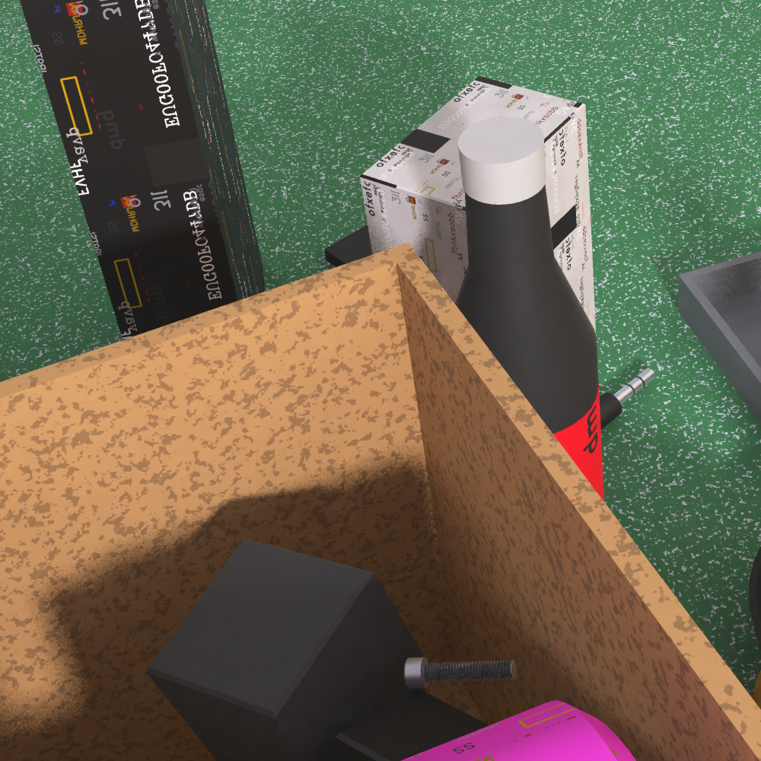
> Please report the distance between the lens and the cube at x=284, y=656.
[a] 80.8 cm [b] 46.5 cm
b
> Find the depth of the bolt at x=457, y=671.
[a] 23.2 cm [b] 95.6 cm [c] 11.4 cm [d] 47.1 cm
d
> What depth would a depth sensor at the camera report for point x=749, y=217?
[a] 189.0 cm [b] 277.4 cm [c] 87.8 cm [d] 128.8 cm
c
> Need depth of point x=49, y=53 from the camera.
[a] 580.4 cm [b] 59.7 cm [c] 127.5 cm [d] 272.0 cm
b
> Hey, which is nearer the camera, point x=128, y=518 or point x=176, y=304?
[a] point x=176, y=304 [b] point x=128, y=518
b
